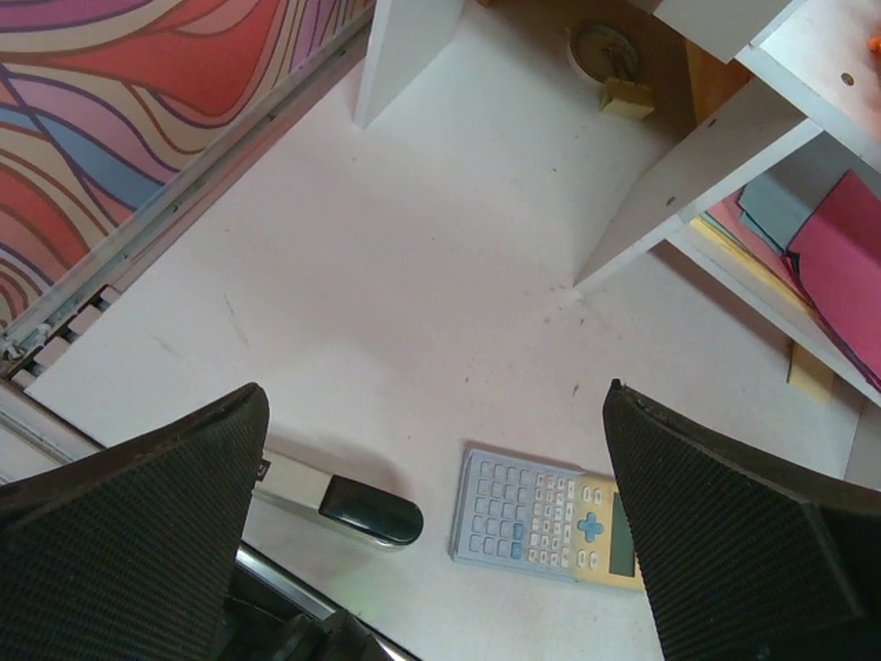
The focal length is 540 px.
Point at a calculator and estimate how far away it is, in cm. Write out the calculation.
Location: (551, 518)
Endpoints: (543, 576), (562, 467)
Size in pixels = √((562 - 543)² + (576 - 467)²) = 111 px
Physical size ≈ 7.9 cm
Depth = focal length × physical size / size in pixels = 540 × 7.9 / 111 = 38.4 cm
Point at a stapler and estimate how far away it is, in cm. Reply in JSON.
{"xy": [337, 503], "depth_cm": 33.1}
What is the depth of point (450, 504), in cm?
40.1
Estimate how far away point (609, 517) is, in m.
0.416
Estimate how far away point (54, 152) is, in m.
0.337
